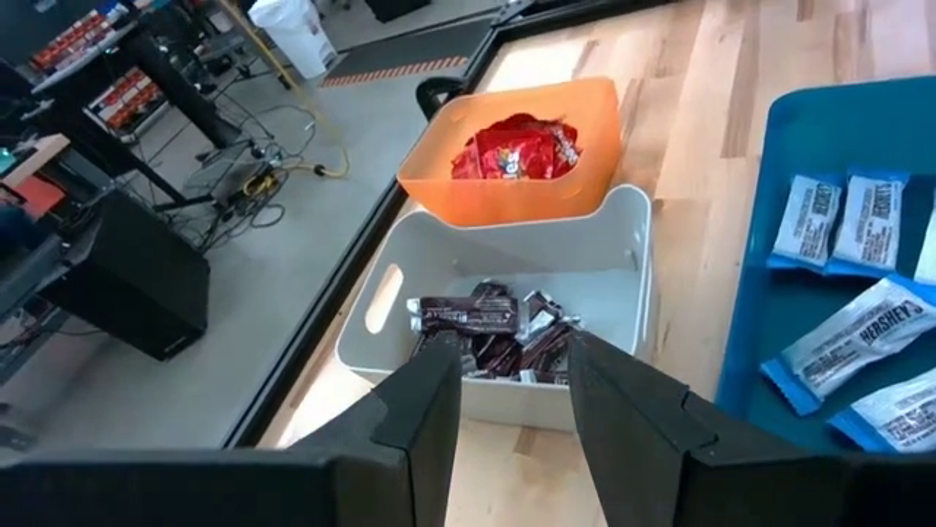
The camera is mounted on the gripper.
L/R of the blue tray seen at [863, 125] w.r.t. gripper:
right
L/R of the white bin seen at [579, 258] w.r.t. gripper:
right
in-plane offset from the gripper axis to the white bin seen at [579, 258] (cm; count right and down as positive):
[6.9, 5.8]
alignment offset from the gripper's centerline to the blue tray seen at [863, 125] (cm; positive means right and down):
[23.2, -3.9]
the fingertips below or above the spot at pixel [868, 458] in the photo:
above
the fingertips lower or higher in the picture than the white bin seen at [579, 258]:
lower
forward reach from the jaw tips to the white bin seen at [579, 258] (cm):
23.8
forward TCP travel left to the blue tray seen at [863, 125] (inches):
8.2
